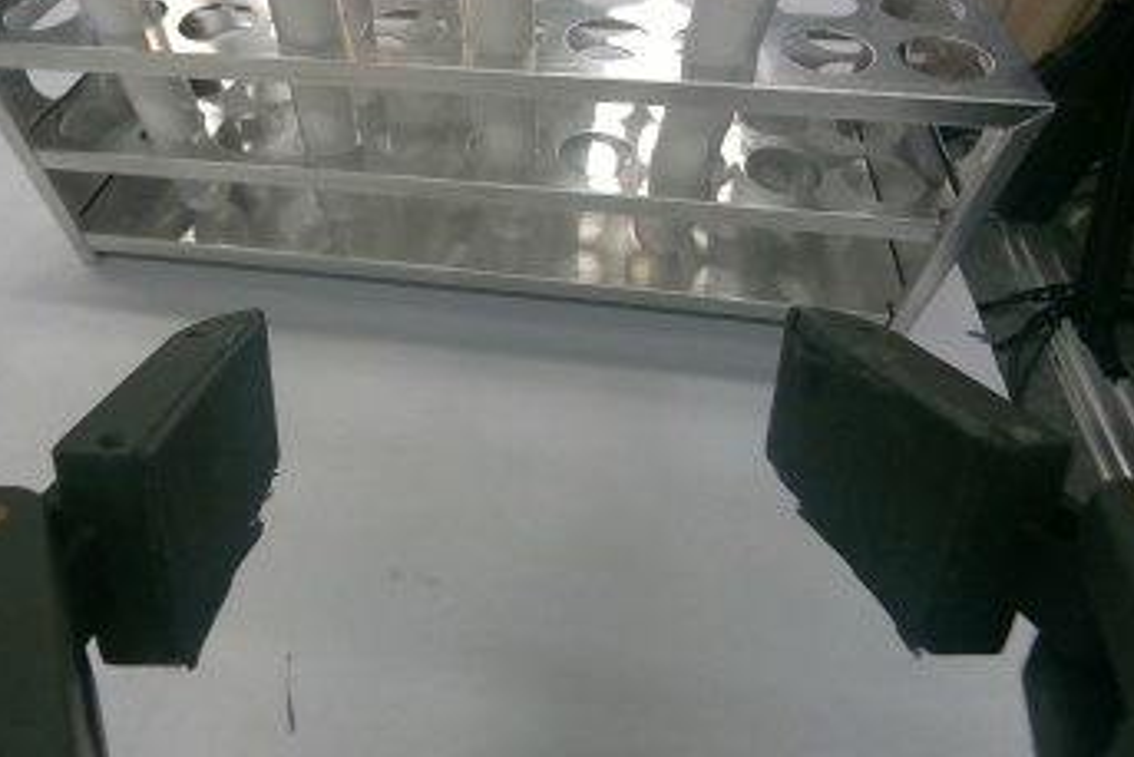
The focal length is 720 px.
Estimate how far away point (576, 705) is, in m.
0.140
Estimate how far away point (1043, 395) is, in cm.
103.0
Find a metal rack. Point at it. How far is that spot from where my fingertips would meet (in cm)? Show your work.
Where the fingertips would meet: at (528, 402), depth ≈ 11.2 cm
Metal rack: at (887, 114), depth ≈ 14.4 cm
Ahead = object depth - fingertip depth = 14.4 - 11.2 = 3.2 cm
Right of the fingertips ≈ 7.5 cm
Down from the fingertips ≈ -5.6 cm
Straight-line distance = sqrt(ahead^2 + right^2 + down^2) = sqrt(3.2^2 + 7.5^2 + (-5.6)^2) = 9.9 cm
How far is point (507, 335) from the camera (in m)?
0.202
